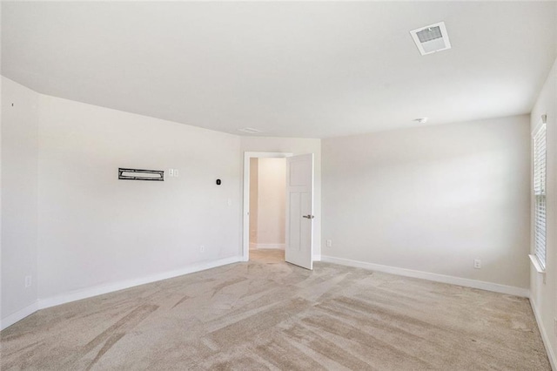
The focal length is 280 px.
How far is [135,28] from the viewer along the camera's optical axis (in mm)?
1853

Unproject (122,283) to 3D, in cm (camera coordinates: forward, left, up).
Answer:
(386, 212, -133)

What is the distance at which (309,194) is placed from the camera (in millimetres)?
5020

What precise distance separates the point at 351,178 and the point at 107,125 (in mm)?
3964

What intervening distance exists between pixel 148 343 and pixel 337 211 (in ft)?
12.5

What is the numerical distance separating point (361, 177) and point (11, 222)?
4.79 metres

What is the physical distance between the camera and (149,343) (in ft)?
8.23

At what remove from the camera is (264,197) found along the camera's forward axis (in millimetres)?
7055

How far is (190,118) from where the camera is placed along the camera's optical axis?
423cm

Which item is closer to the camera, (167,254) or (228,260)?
(167,254)

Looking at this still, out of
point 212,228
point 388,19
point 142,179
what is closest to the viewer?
point 388,19

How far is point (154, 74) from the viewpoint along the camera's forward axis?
8.47 ft

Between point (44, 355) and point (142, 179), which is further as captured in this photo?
point (142, 179)

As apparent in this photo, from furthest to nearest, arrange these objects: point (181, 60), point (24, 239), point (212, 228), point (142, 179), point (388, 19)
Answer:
point (212, 228), point (142, 179), point (24, 239), point (181, 60), point (388, 19)

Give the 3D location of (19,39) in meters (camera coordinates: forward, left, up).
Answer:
(2.02, 1.84, 1.04)

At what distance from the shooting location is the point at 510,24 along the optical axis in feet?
5.81

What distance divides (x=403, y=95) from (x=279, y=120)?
1752 millimetres

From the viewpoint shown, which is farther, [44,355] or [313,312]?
[313,312]

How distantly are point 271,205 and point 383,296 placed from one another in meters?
3.80

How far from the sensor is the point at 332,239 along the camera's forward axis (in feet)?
18.0

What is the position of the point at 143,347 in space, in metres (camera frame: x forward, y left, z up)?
(2.44, 1.16, -1.39)

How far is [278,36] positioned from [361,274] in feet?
12.9

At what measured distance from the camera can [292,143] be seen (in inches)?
220
